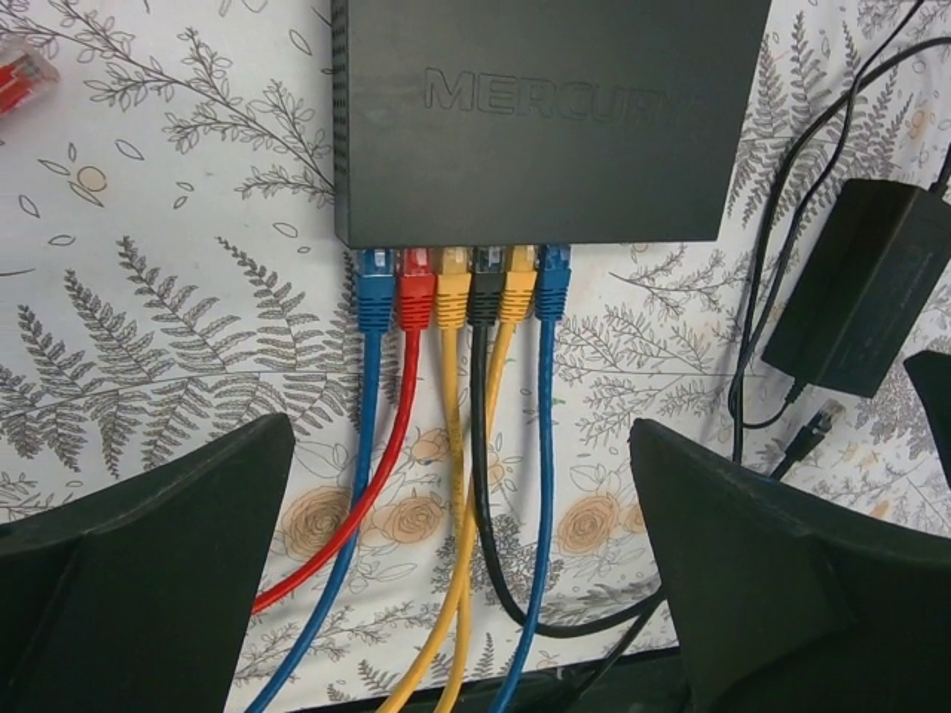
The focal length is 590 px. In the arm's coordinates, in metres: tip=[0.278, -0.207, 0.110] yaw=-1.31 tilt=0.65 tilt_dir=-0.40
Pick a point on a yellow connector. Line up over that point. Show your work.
Yellow connector: at (453, 278)
Where the gripper would land: (370, 339)
Offset right in the image ~ 0.030 m
Offset up in the image ~ 0.021 m
Image right, in the arm's axes = (cos(yaw), sin(yaw)) = (cos(-1.31), sin(-1.31)) = (0.258, -0.966)
Image up, in the arm's axes = (-sin(yaw), cos(yaw)) = (0.966, 0.258)
Move = offset right * image right + offset up * image up = 0.030 * (0.258, -0.966) + 0.021 * (0.966, 0.258) = (0.028, -0.024) m
Goal = tip + move = (0.278, -0.207) + (0.028, -0.024) = (0.306, -0.231) m
Length of the move = sqrt(0.028**2 + (-0.024)**2) = 0.037 m
Lined up before the move (within 0.02 m)? 0.037 >= 0.02, so no
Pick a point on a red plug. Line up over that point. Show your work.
Red plug: at (413, 274)
Where the gripper would land: (370, 339)
Offset right in the image ~ 0.016 m
Offset up in the image ~ 0.024 m
Image right, in the arm's axes = (cos(yaw), sin(yaw)) = (cos(-1.31), sin(-1.31)) = (0.258, -0.966)
Image up, in the arm's axes = (-sin(yaw), cos(yaw)) = (0.966, 0.258)
Move = offset right * image right + offset up * image up = 0.016 * (0.258, -0.966) + 0.024 * (0.966, 0.258) = (0.027, -0.009) m
Goal = tip + move = (0.278, -0.207) + (0.027, -0.009) = (0.305, -0.216) m
Length of the move = sqrt(0.027**2 + (-0.009)**2) = 0.028 m
Lined up before the move (within 0.02 m)? 0.028 >= 0.02, so no
